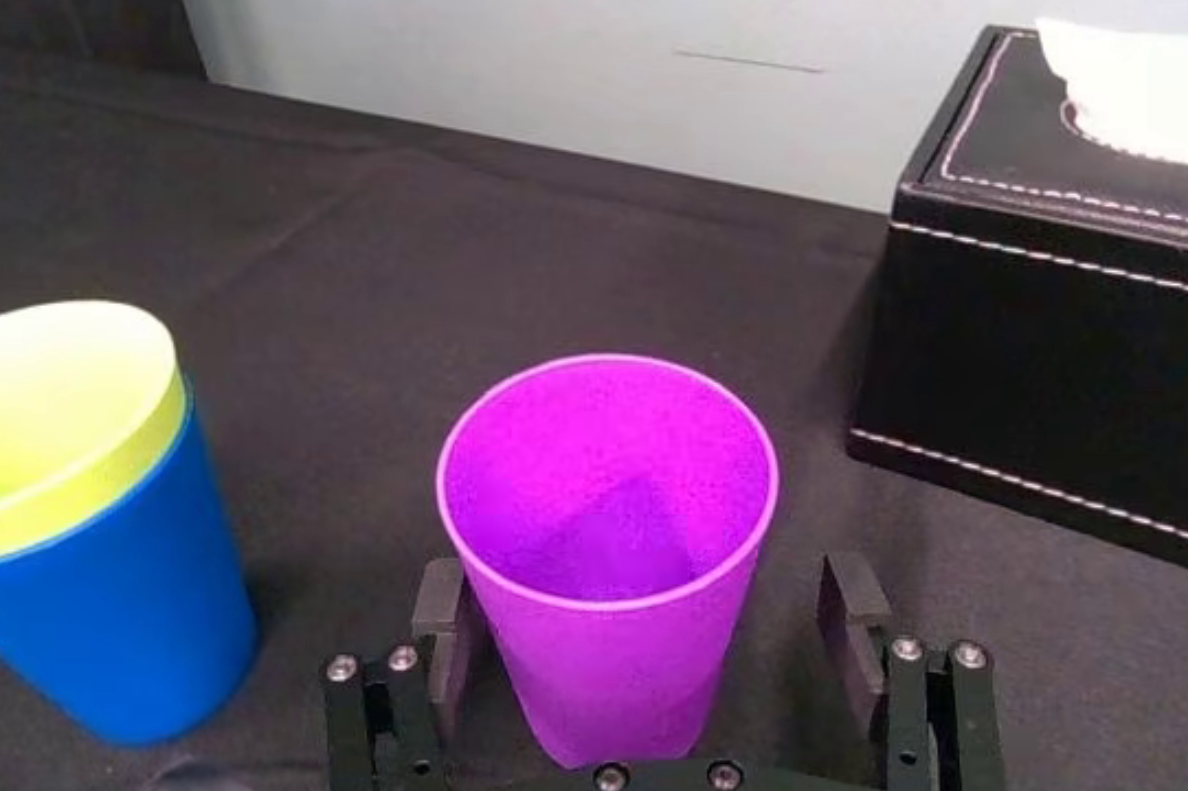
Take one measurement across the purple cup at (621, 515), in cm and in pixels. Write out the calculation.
Real size ≈ 8.4 cm
Endpoints: (556, 360), (706, 716)
Apparent size = √((706 - 556)² + (716 - 360)²) = 386 px
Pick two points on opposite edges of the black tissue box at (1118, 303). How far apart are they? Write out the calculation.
Real size ≈ 10.0 cm
Endpoints: (1049, 517), (1165, 162)
Apparent size = √((1165 - 1049)² + (517 - 162)²) = 373 px
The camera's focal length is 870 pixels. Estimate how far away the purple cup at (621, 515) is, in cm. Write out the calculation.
Depth = focal length · real size / apparent size = 870 · 8.4 / 386 = 18.9 cm
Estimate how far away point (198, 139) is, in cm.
47.9
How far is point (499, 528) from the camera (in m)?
0.191
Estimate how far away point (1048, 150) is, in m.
0.222
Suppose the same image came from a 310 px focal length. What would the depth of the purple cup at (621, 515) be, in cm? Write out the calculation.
Depth = focal length · real size / apparent size = 310 · 8.4 / 386 = 6.7 cm
